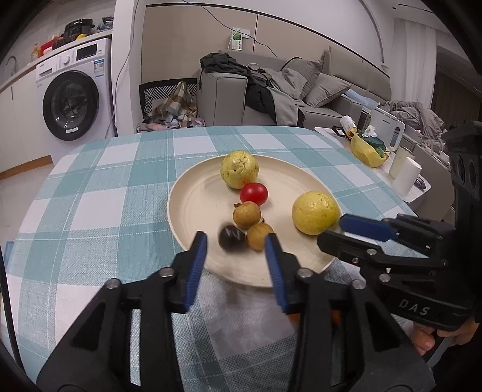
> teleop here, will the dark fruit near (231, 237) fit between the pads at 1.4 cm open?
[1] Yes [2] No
[2]
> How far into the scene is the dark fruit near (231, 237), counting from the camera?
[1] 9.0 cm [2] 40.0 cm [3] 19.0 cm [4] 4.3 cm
[3]
